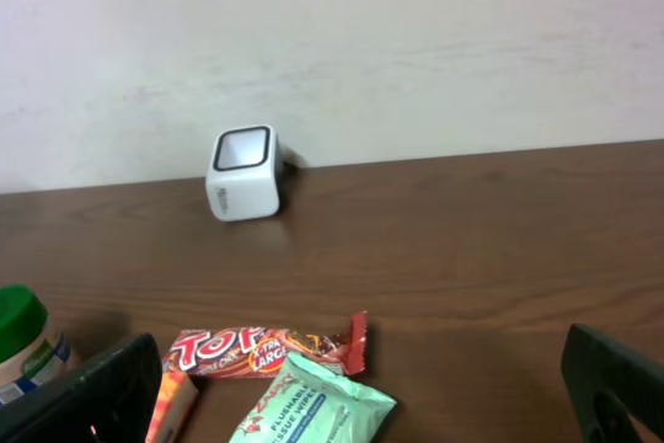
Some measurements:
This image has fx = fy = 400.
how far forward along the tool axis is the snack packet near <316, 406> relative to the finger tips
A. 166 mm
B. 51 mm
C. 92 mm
C
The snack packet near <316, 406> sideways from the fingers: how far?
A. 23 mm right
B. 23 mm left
B
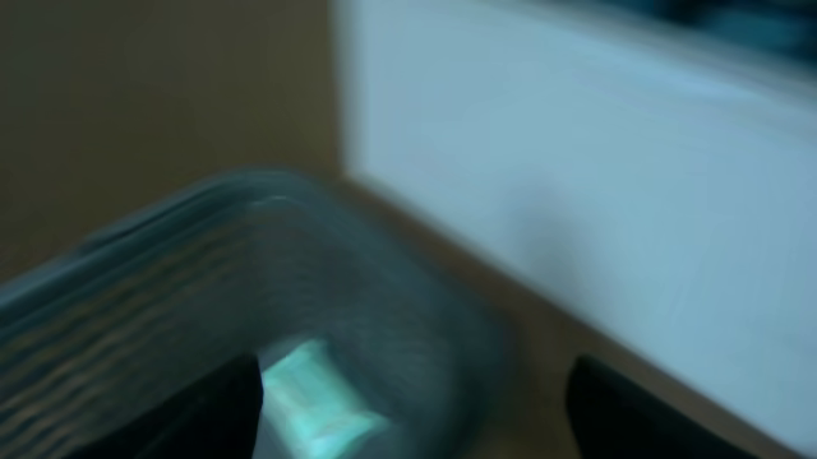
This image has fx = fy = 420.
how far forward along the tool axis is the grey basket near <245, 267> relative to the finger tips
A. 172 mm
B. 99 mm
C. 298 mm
C
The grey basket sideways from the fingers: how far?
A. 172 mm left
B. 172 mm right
A
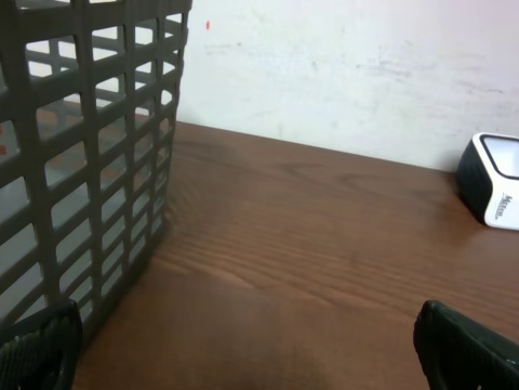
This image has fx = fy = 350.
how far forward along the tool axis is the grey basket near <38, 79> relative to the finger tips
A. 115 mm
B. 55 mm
B
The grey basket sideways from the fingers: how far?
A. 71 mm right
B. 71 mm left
B
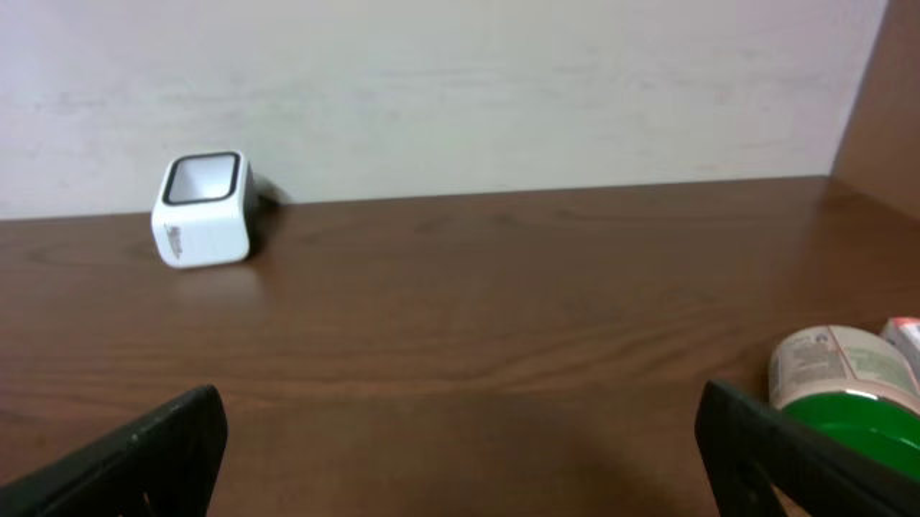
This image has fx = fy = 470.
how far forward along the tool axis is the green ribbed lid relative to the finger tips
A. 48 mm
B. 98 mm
B
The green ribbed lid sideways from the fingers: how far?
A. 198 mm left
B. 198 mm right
B
